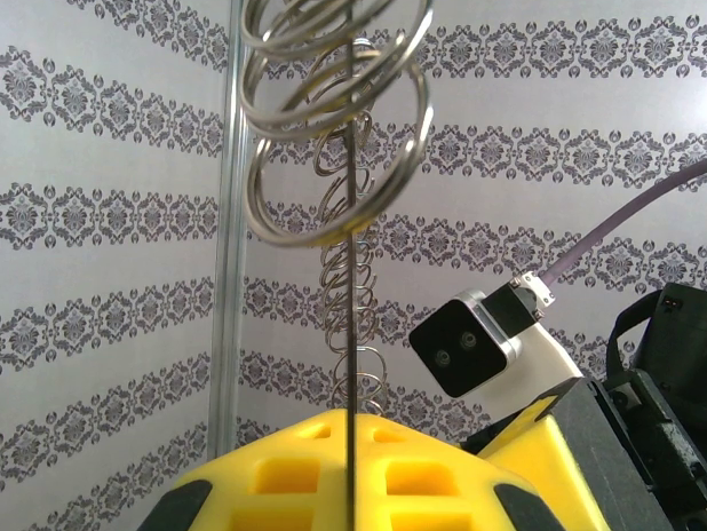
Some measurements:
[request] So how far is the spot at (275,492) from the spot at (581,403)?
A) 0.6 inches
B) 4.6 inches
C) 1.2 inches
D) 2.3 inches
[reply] B) 4.6 inches
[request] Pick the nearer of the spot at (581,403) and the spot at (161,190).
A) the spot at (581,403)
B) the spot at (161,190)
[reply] A) the spot at (581,403)
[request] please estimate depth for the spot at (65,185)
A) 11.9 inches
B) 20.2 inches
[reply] B) 20.2 inches
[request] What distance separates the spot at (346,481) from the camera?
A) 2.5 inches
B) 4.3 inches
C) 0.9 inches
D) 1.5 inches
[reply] A) 2.5 inches
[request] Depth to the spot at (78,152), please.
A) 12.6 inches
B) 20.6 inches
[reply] B) 20.6 inches
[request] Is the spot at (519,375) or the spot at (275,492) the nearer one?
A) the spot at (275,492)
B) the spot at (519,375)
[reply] A) the spot at (275,492)
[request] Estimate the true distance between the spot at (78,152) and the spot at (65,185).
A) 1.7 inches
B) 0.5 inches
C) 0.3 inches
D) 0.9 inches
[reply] A) 1.7 inches
